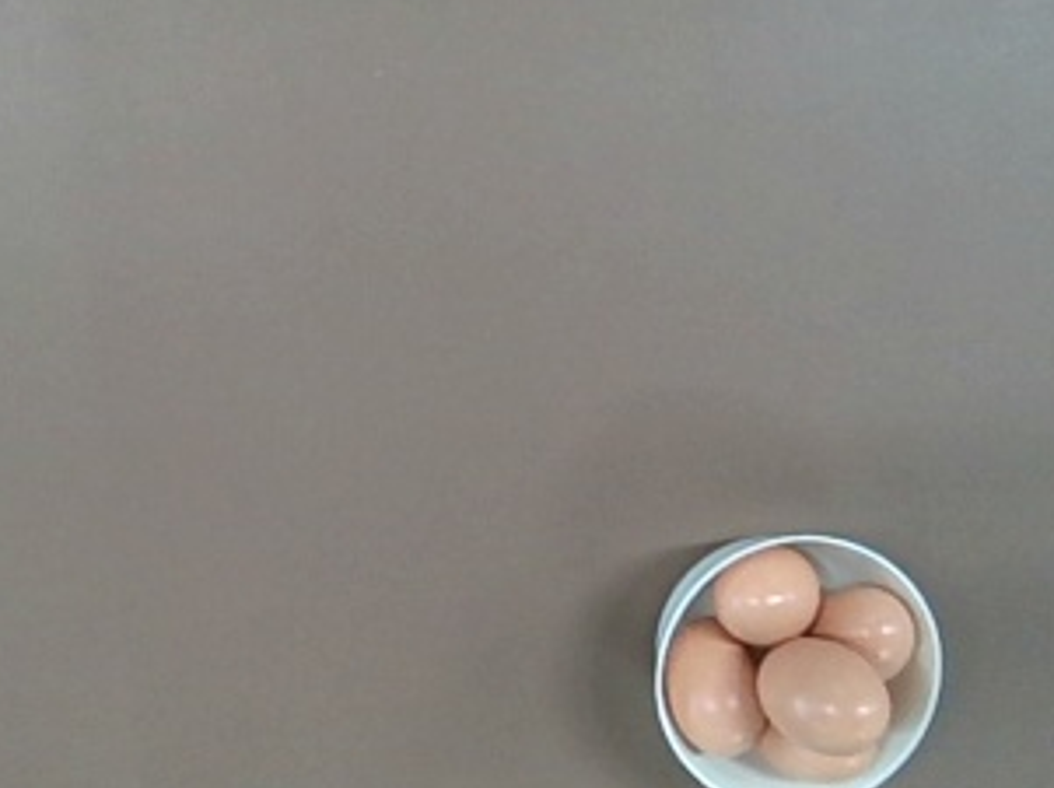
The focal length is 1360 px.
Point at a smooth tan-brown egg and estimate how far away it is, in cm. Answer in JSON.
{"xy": [712, 674], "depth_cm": 55.2}
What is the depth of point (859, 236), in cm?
57.3
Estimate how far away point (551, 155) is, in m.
0.566
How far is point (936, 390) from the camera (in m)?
0.583
